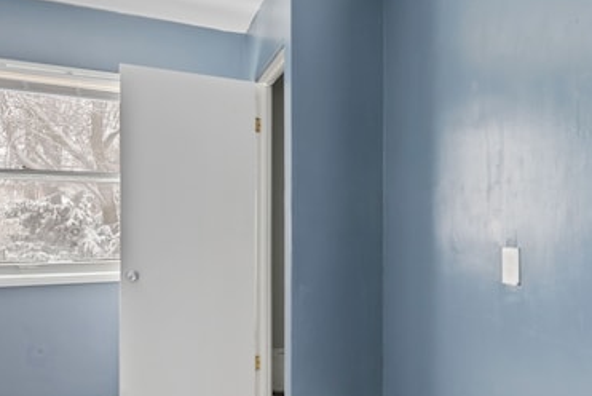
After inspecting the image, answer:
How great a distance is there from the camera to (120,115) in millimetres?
2796

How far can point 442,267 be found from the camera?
190 centimetres

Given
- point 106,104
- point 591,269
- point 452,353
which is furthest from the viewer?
point 106,104

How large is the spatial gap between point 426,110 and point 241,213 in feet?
4.55

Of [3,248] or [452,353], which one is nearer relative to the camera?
[452,353]

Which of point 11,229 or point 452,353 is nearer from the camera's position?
point 452,353

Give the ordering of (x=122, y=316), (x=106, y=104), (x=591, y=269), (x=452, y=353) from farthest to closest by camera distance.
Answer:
(x=106, y=104)
(x=122, y=316)
(x=452, y=353)
(x=591, y=269)

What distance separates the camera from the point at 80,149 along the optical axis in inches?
123

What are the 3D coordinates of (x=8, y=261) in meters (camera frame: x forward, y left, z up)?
(2.98, 1.66, -0.38)

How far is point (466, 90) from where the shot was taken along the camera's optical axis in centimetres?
178

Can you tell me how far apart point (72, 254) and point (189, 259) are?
30.4 inches

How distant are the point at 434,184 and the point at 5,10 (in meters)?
2.69

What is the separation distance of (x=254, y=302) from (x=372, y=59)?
5.25 feet

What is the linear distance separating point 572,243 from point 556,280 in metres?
0.13

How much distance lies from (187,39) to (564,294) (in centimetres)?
288

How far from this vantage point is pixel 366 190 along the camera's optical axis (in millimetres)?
2358

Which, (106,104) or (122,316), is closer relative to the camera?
(122,316)

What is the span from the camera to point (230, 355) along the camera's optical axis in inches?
114

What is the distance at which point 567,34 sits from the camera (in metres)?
1.34

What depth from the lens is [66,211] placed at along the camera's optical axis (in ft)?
10.1

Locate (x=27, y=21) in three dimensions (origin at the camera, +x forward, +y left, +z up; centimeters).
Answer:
(306, 155, 103)

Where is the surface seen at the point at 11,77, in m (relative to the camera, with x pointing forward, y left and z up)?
(3.01, 1.62, 0.69)

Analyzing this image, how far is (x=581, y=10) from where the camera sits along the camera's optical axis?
1.30m
